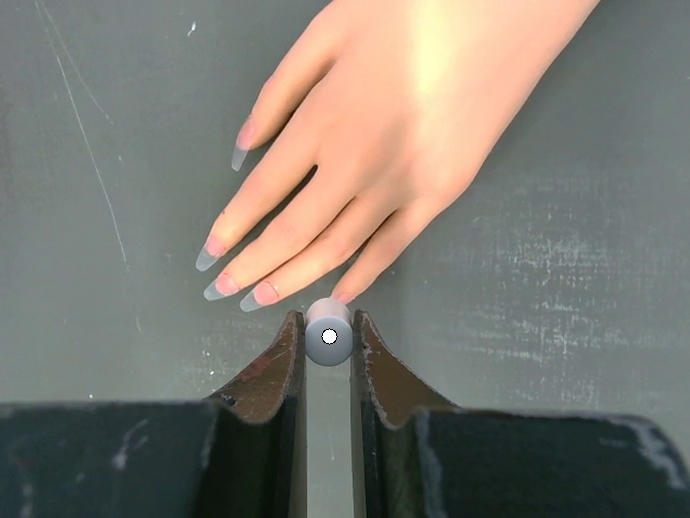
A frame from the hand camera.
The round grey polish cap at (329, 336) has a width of 0.014m.
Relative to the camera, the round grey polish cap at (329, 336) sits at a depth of 0.126m.
